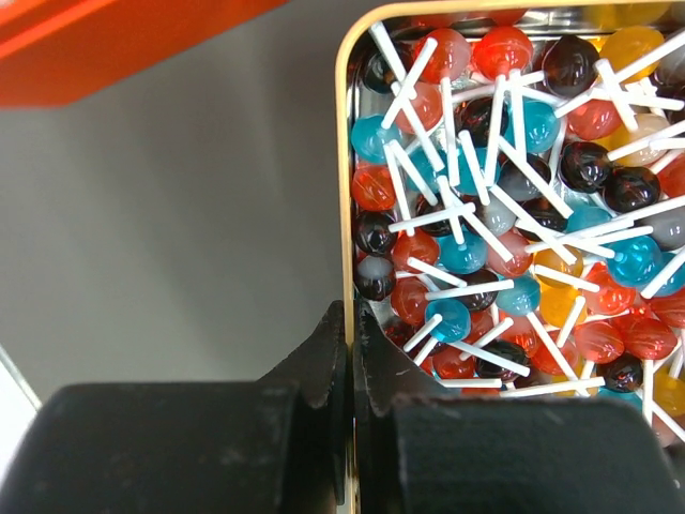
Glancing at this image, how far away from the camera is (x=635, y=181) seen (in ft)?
0.399

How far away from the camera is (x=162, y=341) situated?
180 millimetres

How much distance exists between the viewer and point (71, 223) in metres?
0.165

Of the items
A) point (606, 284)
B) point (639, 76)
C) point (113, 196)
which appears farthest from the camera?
point (113, 196)

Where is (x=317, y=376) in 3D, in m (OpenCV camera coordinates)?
(-0.006, 0.023, 0.082)

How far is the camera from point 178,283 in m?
0.168

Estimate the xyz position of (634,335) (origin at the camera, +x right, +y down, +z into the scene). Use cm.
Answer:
(9.8, 2.7, 14.1)

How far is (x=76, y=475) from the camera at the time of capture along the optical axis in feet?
0.099

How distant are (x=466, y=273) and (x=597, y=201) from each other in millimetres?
47

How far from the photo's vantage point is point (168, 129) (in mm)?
146

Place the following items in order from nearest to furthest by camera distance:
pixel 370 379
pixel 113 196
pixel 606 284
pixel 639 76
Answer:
1. pixel 370 379
2. pixel 639 76
3. pixel 606 284
4. pixel 113 196

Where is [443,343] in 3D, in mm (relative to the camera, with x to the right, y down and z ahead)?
(33, 29, 143)

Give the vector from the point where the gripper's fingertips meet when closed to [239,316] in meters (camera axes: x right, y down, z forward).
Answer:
(-0.045, 0.005, 0.021)

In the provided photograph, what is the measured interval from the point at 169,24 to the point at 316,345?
94 millimetres

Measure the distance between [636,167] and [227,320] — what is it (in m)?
0.154

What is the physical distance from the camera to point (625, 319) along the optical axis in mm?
143

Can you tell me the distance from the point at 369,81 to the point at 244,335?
4.34 inches

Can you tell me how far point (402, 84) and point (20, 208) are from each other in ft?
0.517

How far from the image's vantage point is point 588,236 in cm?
12.6

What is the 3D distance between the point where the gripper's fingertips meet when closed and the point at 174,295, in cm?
7.5

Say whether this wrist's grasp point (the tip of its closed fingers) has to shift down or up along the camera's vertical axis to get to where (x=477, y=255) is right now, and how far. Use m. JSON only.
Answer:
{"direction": "up", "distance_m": 0.020}

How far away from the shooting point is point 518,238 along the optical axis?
13.1 cm

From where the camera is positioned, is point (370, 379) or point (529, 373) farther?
point (529, 373)

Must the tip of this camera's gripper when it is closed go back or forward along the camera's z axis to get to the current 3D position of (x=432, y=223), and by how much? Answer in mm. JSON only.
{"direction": "back", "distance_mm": 20}

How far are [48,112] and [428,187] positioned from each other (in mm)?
138

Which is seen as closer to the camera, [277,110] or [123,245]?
[277,110]

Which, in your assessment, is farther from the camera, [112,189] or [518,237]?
[112,189]
